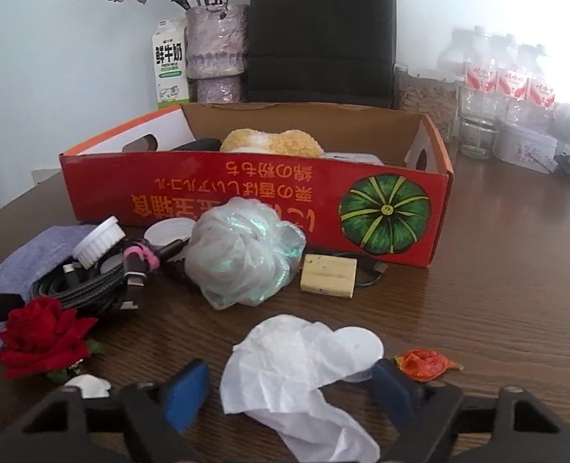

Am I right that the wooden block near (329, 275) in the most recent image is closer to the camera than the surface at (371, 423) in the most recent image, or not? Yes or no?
No.

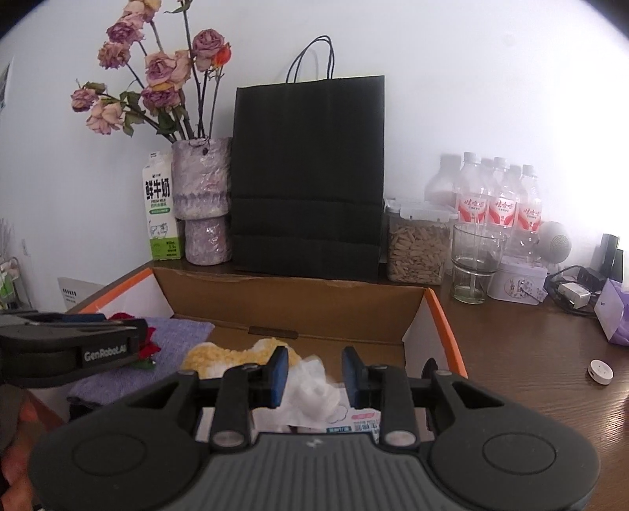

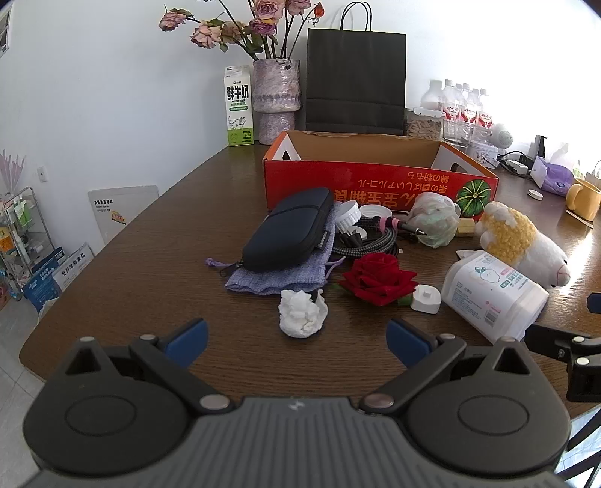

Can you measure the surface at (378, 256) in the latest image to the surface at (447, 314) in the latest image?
8.1 cm.

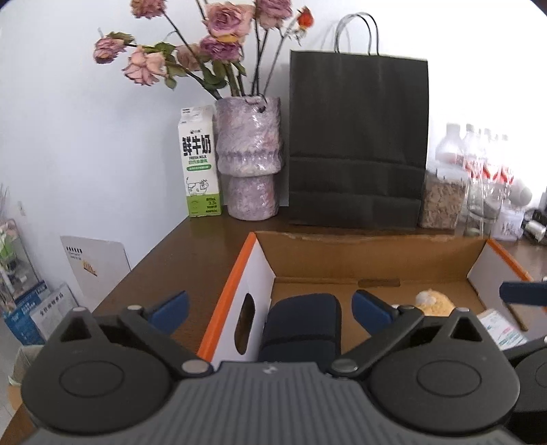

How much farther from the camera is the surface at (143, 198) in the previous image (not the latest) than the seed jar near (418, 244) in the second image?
56.1 cm.

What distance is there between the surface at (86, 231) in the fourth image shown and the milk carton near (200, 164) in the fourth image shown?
65.0 cm.

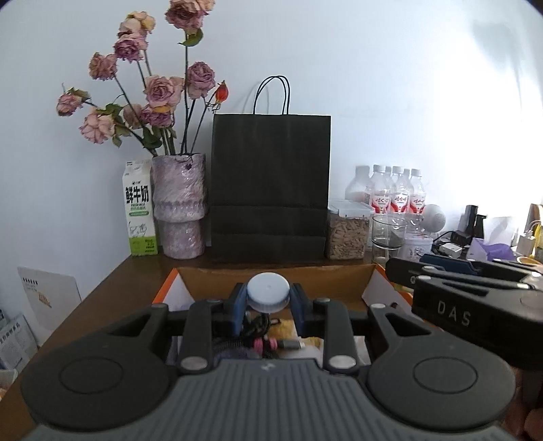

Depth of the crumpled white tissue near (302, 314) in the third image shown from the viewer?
19.8 cm.

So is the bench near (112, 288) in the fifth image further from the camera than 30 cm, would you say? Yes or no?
Yes.

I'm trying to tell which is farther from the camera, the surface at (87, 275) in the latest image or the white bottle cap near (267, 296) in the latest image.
The surface at (87, 275) in the latest image.

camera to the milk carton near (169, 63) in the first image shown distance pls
66.4 cm.

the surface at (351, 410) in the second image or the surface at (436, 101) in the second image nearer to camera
The surface at (351, 410) in the second image.

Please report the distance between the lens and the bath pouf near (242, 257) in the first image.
18.4 cm.

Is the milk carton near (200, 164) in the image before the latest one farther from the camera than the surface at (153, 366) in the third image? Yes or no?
Yes.

